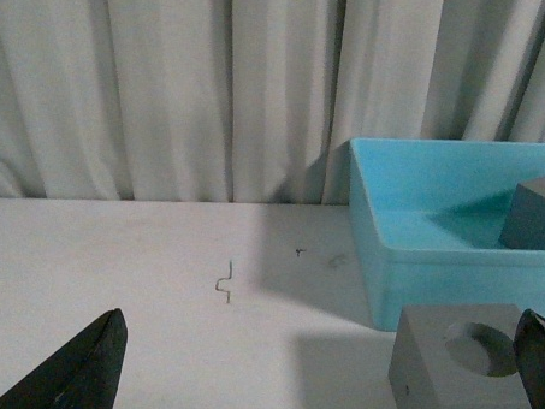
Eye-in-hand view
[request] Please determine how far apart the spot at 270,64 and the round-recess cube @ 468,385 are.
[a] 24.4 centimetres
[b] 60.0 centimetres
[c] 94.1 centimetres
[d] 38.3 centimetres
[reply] [d] 38.3 centimetres
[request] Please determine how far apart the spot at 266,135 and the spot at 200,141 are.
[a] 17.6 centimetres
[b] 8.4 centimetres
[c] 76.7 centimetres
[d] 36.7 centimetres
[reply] [b] 8.4 centimetres
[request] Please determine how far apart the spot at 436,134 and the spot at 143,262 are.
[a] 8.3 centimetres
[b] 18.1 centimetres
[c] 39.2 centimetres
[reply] [c] 39.2 centimetres
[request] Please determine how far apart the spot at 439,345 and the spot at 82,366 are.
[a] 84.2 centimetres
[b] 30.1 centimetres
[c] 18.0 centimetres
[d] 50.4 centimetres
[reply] [b] 30.1 centimetres
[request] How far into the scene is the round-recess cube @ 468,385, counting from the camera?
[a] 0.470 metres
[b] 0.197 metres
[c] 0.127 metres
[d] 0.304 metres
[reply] [d] 0.304 metres
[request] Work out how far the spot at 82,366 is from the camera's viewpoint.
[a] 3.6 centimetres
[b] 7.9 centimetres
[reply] [b] 7.9 centimetres
